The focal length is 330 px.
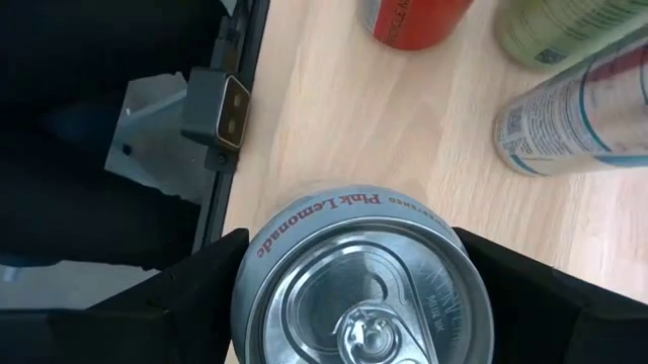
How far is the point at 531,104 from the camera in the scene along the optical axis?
0.170m

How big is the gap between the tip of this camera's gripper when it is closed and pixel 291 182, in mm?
103

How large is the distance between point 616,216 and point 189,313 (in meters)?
0.301

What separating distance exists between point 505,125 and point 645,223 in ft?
0.500

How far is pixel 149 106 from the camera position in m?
1.027

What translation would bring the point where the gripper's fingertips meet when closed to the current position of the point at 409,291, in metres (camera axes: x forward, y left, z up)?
(-0.039, -0.008, -0.005)

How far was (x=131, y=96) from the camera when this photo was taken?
3.428ft

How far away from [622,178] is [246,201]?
281 mm

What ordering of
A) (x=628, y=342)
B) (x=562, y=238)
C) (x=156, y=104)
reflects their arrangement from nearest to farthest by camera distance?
(x=628, y=342) < (x=562, y=238) < (x=156, y=104)

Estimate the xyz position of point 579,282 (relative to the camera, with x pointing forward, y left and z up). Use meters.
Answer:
(0.067, -0.053, -0.020)

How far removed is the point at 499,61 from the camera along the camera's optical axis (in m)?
0.206

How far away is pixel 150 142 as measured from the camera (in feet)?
3.356

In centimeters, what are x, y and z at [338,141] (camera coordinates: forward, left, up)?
(20.8, -1.1, 2.7)

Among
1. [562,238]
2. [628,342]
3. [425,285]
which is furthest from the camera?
[562,238]

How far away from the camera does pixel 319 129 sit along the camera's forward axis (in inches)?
8.23

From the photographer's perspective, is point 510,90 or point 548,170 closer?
point 548,170

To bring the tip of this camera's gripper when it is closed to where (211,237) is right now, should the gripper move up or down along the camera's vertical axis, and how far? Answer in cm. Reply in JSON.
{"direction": "down", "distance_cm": 2.2}

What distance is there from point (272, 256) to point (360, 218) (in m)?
0.021

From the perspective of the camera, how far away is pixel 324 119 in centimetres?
20.9

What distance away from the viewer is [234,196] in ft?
0.818

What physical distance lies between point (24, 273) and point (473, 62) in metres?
1.245

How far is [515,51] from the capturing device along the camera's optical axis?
198mm

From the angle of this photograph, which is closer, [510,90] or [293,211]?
[293,211]

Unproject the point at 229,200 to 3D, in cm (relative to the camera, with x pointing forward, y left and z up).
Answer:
(25.0, 7.0, -1.3)

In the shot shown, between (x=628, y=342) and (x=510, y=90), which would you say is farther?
(x=510, y=90)

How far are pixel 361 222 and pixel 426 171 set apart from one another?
14.6 centimetres

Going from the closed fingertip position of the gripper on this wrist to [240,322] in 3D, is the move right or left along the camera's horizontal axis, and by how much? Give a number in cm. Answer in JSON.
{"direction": "left", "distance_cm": 2.8}
